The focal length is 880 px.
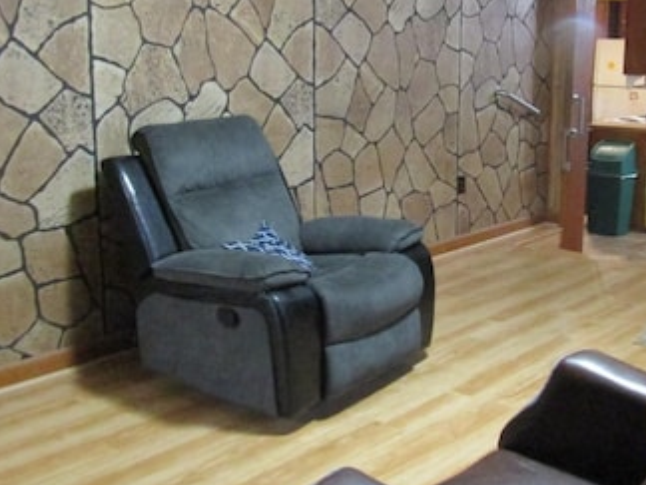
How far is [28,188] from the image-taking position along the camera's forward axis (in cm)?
359

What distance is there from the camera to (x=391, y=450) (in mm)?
3109

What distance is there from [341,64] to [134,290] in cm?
186

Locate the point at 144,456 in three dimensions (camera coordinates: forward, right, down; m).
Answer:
(3.09, -0.60, 0.72)

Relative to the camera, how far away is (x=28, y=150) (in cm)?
357

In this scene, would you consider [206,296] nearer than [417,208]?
Yes

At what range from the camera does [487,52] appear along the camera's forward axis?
5.73m

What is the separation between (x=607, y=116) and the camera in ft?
24.3

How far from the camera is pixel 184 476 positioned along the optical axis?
2.96 m

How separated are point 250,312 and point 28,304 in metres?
1.08

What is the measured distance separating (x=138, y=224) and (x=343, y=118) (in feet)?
5.52

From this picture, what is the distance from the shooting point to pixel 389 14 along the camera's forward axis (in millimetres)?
4996

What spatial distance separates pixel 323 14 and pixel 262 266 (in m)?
1.95

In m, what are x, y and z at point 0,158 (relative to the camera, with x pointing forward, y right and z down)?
(3.49, -1.25, -0.33)

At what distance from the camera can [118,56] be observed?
378 cm

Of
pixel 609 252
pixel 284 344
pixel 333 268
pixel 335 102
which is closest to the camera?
pixel 284 344

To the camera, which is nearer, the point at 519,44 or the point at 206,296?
the point at 206,296

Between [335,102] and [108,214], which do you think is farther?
[335,102]

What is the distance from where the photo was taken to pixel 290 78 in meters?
4.49

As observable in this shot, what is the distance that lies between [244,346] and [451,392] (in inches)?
36.3

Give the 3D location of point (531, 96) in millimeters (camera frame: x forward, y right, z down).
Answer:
(6216, 1501, -1048)

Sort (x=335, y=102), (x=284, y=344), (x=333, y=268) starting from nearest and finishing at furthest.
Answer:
(x=284, y=344)
(x=333, y=268)
(x=335, y=102)

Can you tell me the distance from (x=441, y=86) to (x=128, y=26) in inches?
89.7
